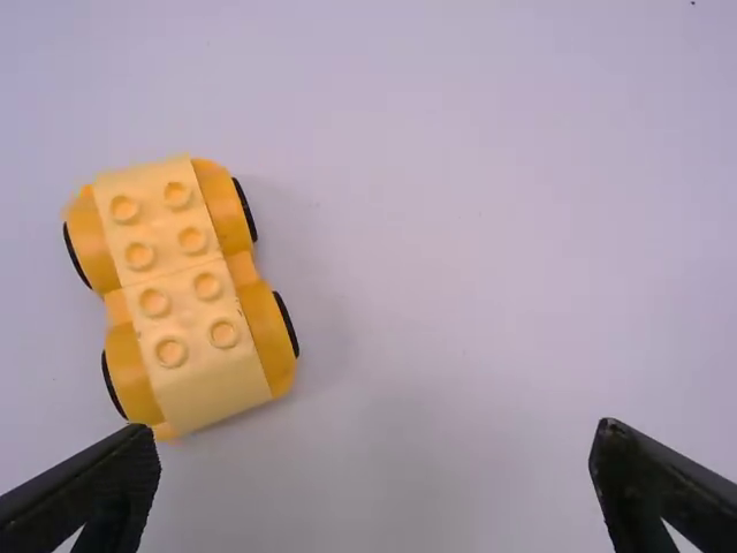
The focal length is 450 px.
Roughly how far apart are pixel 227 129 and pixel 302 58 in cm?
5.4

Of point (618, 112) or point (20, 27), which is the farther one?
point (618, 112)

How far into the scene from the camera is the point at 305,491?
6.57 inches

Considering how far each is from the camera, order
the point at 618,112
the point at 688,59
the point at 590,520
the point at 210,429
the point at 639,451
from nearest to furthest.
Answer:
the point at 639,451
the point at 210,429
the point at 590,520
the point at 618,112
the point at 688,59

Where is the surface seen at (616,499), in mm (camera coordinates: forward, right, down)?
(85, 47, 41)

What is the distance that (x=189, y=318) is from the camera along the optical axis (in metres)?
0.138

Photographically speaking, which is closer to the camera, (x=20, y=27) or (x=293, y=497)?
(x=293, y=497)

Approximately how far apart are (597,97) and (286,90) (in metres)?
0.174

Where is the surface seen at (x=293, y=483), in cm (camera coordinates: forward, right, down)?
(16.7, -2.9, 7.5)

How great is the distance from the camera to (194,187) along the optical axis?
0.149 meters

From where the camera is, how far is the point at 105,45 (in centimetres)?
19.5

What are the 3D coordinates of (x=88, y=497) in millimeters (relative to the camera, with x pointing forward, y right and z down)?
(74, -47, 36)

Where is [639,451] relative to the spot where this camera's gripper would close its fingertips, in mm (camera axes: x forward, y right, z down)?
(-18, 46, -6)

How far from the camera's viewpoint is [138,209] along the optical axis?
0.141 metres

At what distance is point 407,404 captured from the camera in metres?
0.184

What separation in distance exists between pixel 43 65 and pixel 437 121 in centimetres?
17.4

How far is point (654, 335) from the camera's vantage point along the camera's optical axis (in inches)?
8.67

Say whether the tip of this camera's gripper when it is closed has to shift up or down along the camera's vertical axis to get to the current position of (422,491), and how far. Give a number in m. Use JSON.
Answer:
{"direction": "down", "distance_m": 0.047}

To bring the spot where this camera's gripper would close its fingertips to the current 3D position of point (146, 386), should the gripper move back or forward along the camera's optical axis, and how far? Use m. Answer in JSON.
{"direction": "forward", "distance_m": 0.040}

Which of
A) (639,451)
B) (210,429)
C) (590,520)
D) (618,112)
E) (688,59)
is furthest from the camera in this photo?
(688,59)

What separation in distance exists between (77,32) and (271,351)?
16.8 centimetres

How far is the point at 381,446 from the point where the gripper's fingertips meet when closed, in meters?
0.088

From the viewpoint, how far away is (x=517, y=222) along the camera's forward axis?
8.62 inches

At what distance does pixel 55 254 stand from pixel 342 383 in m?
0.120

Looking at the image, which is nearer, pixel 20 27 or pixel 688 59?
pixel 20 27

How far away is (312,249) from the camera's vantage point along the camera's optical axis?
0.631 feet

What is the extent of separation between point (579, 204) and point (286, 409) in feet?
0.575
